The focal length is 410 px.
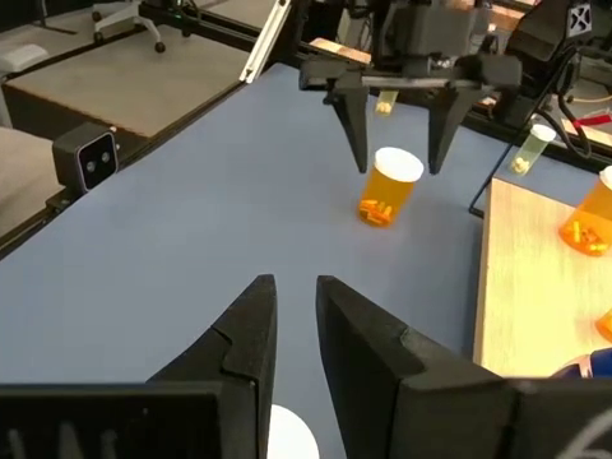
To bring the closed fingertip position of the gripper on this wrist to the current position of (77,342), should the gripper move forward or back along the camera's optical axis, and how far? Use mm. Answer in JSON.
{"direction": "forward", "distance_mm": 160}

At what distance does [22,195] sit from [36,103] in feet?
5.894

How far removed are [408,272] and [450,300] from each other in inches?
1.67

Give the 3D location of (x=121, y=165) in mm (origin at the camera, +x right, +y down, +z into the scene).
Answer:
(-186, -65, 402)

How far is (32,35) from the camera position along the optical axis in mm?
2375

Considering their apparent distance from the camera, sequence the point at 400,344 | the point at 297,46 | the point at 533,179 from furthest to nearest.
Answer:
1. the point at 297,46
2. the point at 533,179
3. the point at 400,344

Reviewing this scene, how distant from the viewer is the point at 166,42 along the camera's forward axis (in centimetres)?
262.7

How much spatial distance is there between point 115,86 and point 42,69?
0.417m

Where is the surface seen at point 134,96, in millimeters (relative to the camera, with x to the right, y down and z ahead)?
(-909, -706, 2117)

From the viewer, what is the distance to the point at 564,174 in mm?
591

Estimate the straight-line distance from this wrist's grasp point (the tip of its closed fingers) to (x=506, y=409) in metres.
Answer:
0.071

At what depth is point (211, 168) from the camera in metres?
0.434

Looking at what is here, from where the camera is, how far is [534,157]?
55.0 cm

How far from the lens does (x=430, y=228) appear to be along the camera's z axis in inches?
17.52

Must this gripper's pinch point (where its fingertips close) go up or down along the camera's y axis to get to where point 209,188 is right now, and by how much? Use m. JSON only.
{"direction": "up", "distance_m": 0.060}

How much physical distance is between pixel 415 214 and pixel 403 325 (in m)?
0.390

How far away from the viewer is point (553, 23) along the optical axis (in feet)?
1.730

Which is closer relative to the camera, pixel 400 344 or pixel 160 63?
pixel 400 344

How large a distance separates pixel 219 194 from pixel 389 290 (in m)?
0.185

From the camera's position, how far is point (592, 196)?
376 mm

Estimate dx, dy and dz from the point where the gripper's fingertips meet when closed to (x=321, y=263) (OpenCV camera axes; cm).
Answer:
(1.3, 1.2, 26.5)

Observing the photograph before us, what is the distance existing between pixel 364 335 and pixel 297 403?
0.738 ft

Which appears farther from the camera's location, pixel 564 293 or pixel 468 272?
pixel 468 272

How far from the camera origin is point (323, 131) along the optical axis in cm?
53.6

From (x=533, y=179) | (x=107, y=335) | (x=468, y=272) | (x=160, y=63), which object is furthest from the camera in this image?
(x=160, y=63)

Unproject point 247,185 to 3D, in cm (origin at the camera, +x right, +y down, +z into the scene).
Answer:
(-6.1, -4.6, 42.9)

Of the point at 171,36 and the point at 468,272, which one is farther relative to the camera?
the point at 171,36
